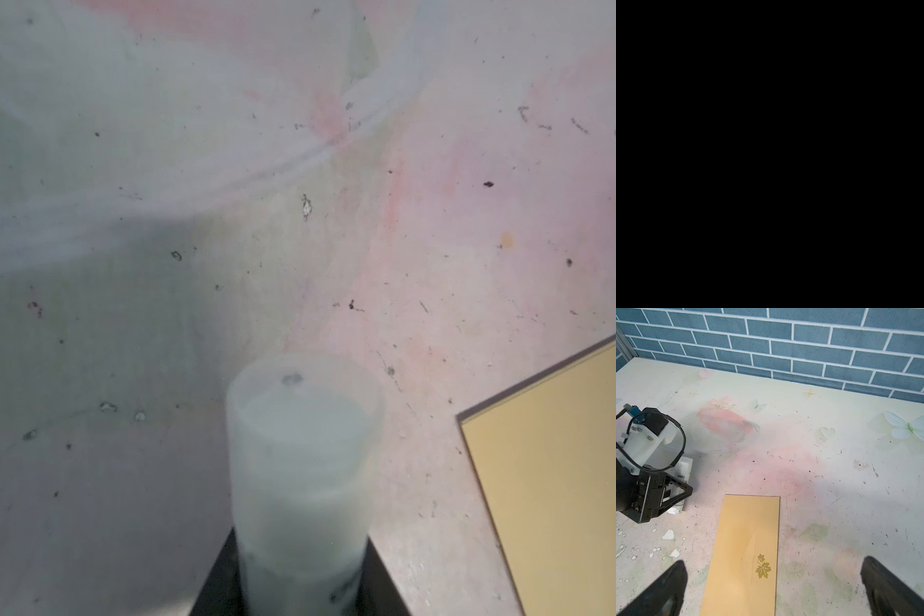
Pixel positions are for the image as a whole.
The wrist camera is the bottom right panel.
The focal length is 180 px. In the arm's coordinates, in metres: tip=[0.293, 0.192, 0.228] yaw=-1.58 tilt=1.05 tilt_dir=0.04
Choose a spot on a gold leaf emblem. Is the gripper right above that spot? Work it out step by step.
Gold leaf emblem: pixel (763, 569)
Where the gripper would land: (781, 582)
Gap right in the image ≈ -0.029 m
Gap up in the image ≈ 0.017 m
Image right, in the arm's axes = (cos(yaw), sin(yaw)) = (cos(-1.58), sin(-1.58)) = (-0.009, -1.000)
Image up, in the arm's axes = (-sin(yaw), cos(yaw)) = (1.000, -0.009)
Move = gap right × image right + gap up × image up = -0.029 × (-0.009, -1.000) + 0.017 × (1.000, -0.009) = (0.017, 0.029) m
Goal = tip + move = (0.293, 0.192) + (0.017, 0.029) = (0.310, 0.221) m
Distance to move = √(0.017² + 0.029²) = 0.034 m
Lined up (within 0.02 m)? 0.034 ≥ 0.02, so no
